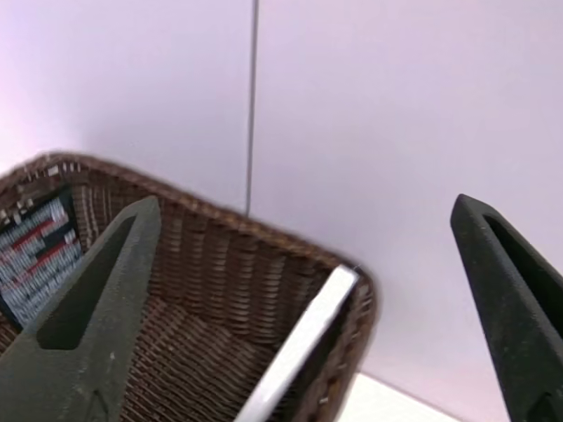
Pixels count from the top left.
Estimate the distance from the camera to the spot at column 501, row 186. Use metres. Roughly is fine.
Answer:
0.23 meters
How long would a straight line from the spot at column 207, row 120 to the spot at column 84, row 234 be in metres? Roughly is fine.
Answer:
0.18 meters
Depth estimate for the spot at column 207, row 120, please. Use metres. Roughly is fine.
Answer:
0.31 meters
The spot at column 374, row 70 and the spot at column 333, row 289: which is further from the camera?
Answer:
The spot at column 333, row 289
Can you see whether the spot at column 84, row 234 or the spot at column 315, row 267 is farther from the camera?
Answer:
The spot at column 84, row 234
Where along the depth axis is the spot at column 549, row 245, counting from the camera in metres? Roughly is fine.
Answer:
0.24 meters
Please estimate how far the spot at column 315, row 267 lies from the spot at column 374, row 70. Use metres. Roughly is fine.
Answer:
0.13 meters
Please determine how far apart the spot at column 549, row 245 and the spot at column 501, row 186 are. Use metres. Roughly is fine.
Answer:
0.04 meters
